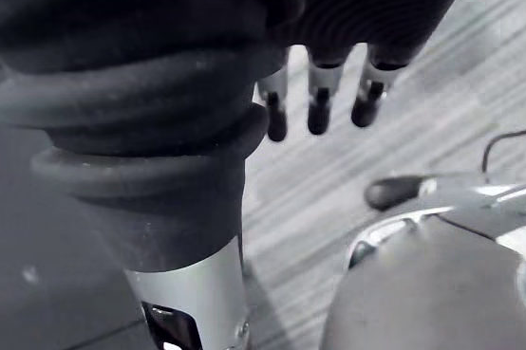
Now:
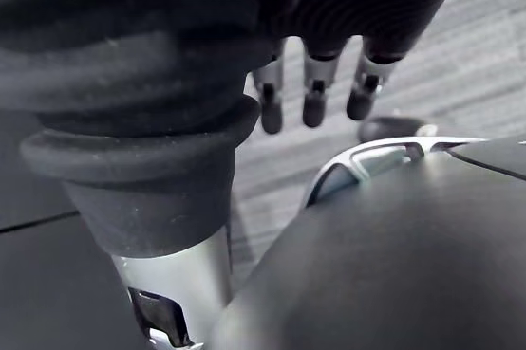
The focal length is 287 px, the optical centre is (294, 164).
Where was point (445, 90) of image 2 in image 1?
[430, 144]
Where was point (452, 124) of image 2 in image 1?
[449, 172]
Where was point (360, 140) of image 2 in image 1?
[368, 203]
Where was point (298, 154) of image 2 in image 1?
[316, 230]
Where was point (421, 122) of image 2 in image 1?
[419, 177]
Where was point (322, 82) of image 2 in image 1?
moved
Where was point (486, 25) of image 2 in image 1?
[444, 87]
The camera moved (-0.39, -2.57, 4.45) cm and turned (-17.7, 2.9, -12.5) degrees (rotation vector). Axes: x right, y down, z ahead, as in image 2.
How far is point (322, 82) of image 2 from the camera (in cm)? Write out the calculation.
Same point in image 1: it moved, so can't triangulate
Depth by eye ≈ 17.5 cm
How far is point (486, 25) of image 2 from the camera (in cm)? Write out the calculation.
Same point in image 1: (444, 87)
Lens distortion: small
Without the rotation = (444, 87) rotated by (17.7, -2.9, 12.5) degrees = (467, 23)
Parallax in x = 467 - 486 = -19 px
Pixels from centre = 467 - 294 = 173 px
Depth = (focal length * move right - pixels from centre * move ahead) / parallax = (287 * (-0.39) - 173 * 4.45) / (-19) = (-111.93 - 769.85) / (-19) = -881.78 / (-19) = 46.4 cm
